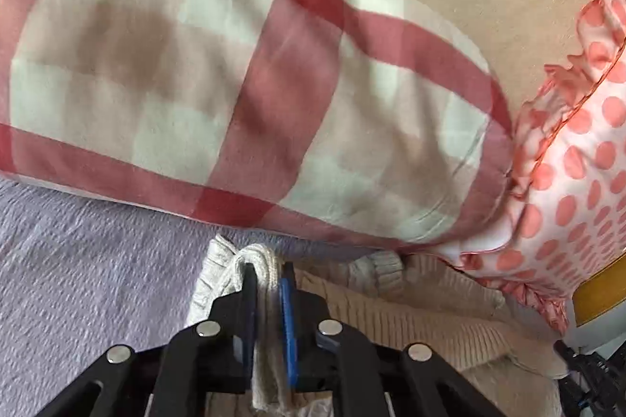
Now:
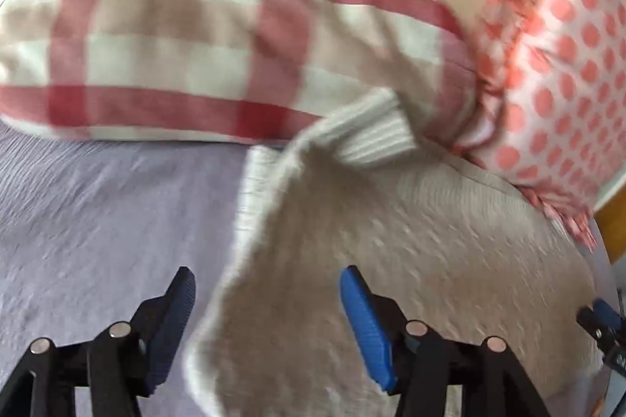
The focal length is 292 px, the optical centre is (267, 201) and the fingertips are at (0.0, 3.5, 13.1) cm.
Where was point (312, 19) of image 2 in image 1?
[330, 81]
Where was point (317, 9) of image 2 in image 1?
[340, 66]
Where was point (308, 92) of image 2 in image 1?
[304, 188]
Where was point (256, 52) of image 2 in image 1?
[238, 122]
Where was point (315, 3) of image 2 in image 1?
[338, 55]
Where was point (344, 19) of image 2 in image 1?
[375, 87]
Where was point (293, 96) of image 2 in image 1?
[283, 191]
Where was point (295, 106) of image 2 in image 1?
[283, 202]
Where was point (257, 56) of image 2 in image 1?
[238, 129]
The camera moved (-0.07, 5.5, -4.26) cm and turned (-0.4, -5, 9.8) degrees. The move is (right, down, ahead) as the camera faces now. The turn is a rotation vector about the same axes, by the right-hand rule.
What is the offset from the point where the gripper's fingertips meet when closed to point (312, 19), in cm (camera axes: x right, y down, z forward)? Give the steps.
Same point in image 1: (330, 81)
Lens distortion: too large to triangulate
Estimated depth ≈ 14.3 cm
Right of the camera ≈ 2.6 cm
Down from the camera ≈ -10.5 cm
From the fingertips = (right, down, depth) − fingertips = (2.6, -10.5, 14.3) − (0.0, 3.5, 13.1) = (2.6, -14.0, 1.2) cm
Between the fingers? no
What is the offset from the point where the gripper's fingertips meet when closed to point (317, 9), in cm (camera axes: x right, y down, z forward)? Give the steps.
Same point in image 1: (340, 66)
Lens distortion: too large to triangulate
Estimated depth ≈ 14.4 cm
Right of the camera ≈ 3.0 cm
Down from the camera ≈ -11.4 cm
From the fingertips = (right, down, depth) − fingertips = (3.0, -11.4, 14.4) − (0.0, 3.5, 13.1) = (3.0, -14.9, 1.3) cm
Between the fingers? no
